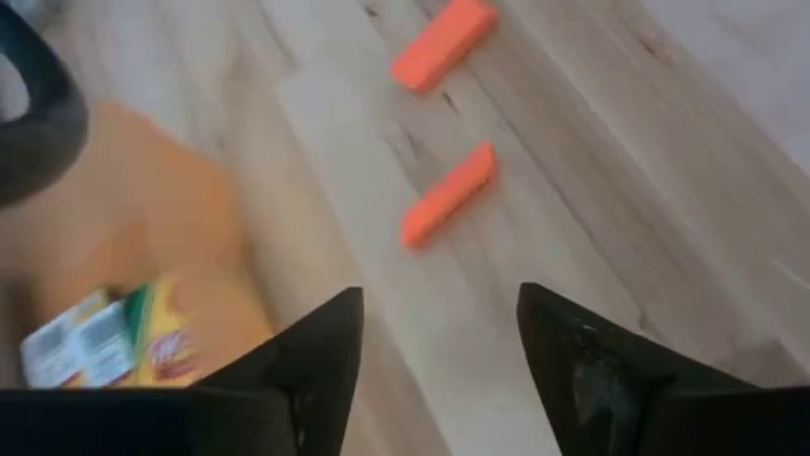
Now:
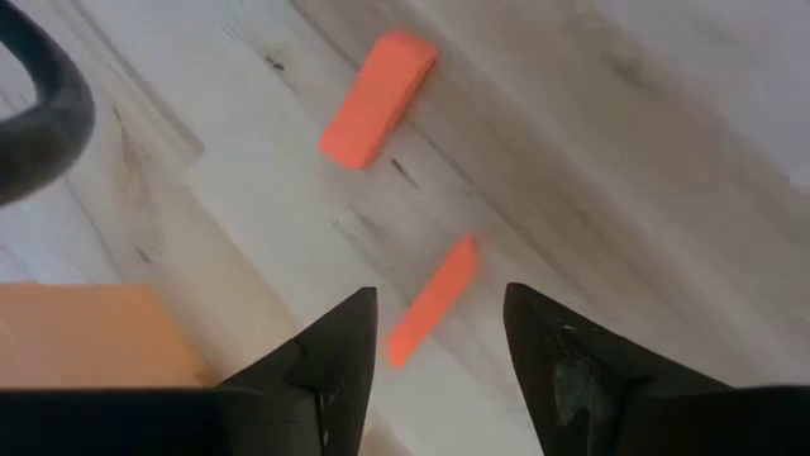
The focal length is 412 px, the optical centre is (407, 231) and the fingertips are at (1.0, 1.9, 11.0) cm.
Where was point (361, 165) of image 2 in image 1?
[418, 88]
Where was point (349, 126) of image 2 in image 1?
[417, 57]
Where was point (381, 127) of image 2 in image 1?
[440, 60]
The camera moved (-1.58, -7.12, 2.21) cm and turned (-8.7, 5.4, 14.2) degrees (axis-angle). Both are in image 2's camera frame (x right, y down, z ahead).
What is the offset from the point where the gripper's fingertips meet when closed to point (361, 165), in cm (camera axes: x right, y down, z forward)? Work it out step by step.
Match in image 1: (418, 88)
Lens distortion: small
Without the rotation = (418, 88) rotated by (8.7, -5.4, -14.2) degrees = (333, 20)
Shift in y = 20 - 165 = -145 px
Pixels from centre = 20 - 231 = -211 px
Depth = (focal length * move down - pixels from centre * move ahead) / shift = (412 * (-7.12) - (-211) * 2.21) / (-145) = (-2933.44 - (-466.31)) / (-145) = -2467.13 / (-145) = 17.0 cm
Right of the camera = (x - centre x) * depth / focal length = (361 - 407) * 17.0 / 412 = -1.9 cm
Down from the camera = (y - centre y) * depth / focal length = (165 - 231) * 17.0 / 412 = -2.7 cm
From the fingertips = (right, down, depth) - fingertips = (-1.9, -2.7, 17.0) - (1.0, 1.9, 11.0) = (-2.9, -4.6, 6.0) cm
Between the fingers? no
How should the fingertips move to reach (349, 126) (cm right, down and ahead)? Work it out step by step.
Match in image 1: (417, 57)
Lens distortion: small
Without the rotation = (417, 57) rotated by (8.7, -5.4, -14.2) degrees = (323, -15)
Shift in y = -15 - 126 = -141 px
Pixels from centre = -15 - 231 = -246 px
Depth = (focal length * move down - pixels from centre * move ahead) / shift = (412 * (-7.12) - (-246) * 2.21) / (-141) = (-2933.44 - (-543.66)) / (-141) = -2389.78 / (-141) = 16.9 cm
Right of the camera = (x - centre x) * depth / focal length = (349 - 407) * 16.9 / 412 = -2.4 cm
Down from the camera = (y - centre y) * depth / focal length = (126 - 231) * 16.9 / 412 = -4.3 cm
From the fingertips = (right, down, depth) - fingertips = (-2.4, -4.3, 16.9) - (1.0, 1.9, 11.0) = (-3.4, -6.2, 5.9) cm
Between the fingers? no
